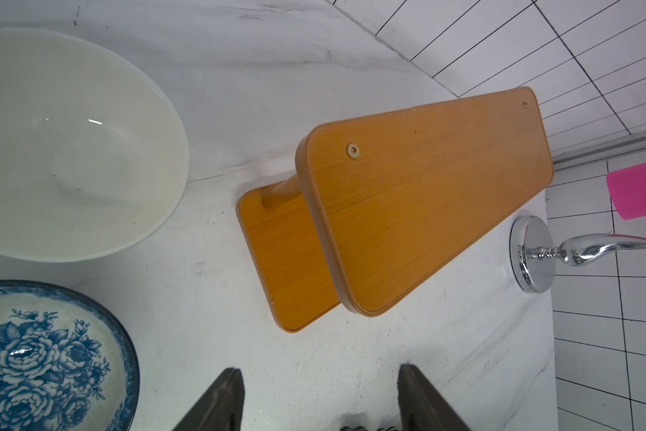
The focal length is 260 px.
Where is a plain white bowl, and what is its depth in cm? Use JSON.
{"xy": [62, 147], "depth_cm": 18.1}
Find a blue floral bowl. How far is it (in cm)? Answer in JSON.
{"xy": [37, 360], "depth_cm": 16.2}
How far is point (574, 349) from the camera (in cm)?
57.2
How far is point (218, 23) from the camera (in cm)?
25.3
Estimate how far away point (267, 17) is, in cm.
28.2
